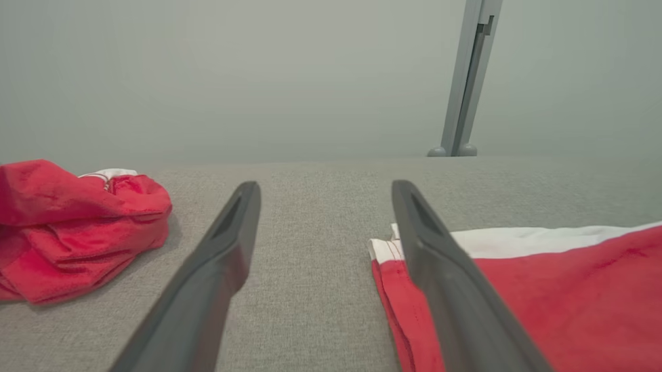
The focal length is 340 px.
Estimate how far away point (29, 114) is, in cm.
63.3
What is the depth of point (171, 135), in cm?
67.7
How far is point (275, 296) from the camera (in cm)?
22.6
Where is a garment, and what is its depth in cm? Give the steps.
Position in the image: (28, 230)
Opposite edges: (8, 164), (44, 303)
Size in the image = sqrt((44 - 8)^2 + (303 - 164)^2) = 144 px
Actual size ≈ 9.2 cm
Depth = focal length * actual size / size in the image = 340 * 9.2 / 144 = 21.7 cm
